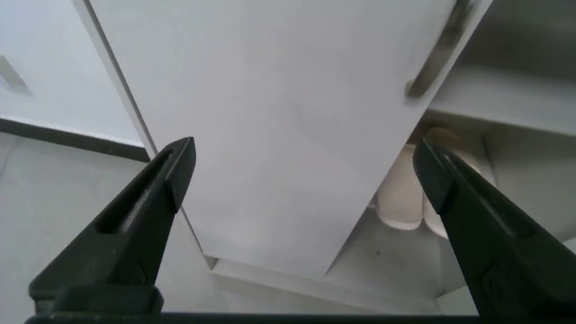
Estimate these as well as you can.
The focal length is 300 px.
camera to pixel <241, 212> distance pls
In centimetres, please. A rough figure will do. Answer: 44 centimetres
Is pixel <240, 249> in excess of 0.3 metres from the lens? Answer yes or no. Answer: Yes
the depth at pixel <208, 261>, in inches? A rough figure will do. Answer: 25 inches
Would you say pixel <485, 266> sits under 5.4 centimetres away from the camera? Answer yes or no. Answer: No
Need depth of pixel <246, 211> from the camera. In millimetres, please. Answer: 437 millimetres
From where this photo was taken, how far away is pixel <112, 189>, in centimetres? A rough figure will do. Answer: 71 centimetres
